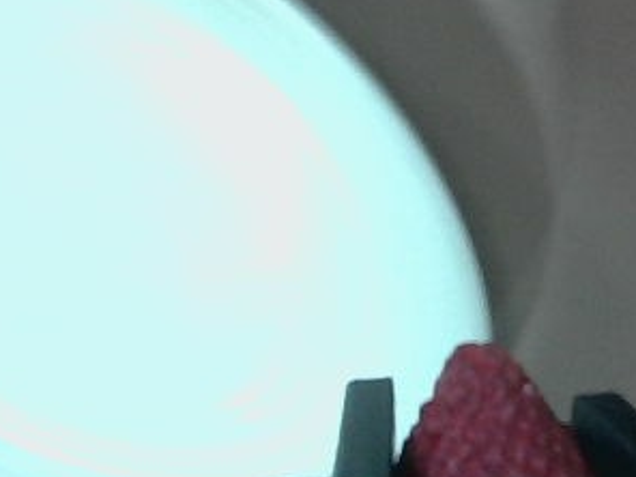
Query: Camera-to-spot at (480, 286) range? Use a full sentence.
Result: The picture puts the spot at (480, 286) at a depth of 20.6 cm.
Query: dist the spot at (16, 211) to the spot at (598, 175)? Use a full sentence.
Result: A straight line from the spot at (16, 211) to the spot at (598, 175) would be 12.8 cm long.
Query: Tell me the distance between the spot at (166, 379) and the spot at (132, 353). Use a full sentence.
Result: As the crow flies, the spot at (166, 379) to the spot at (132, 353) is 1.0 cm.
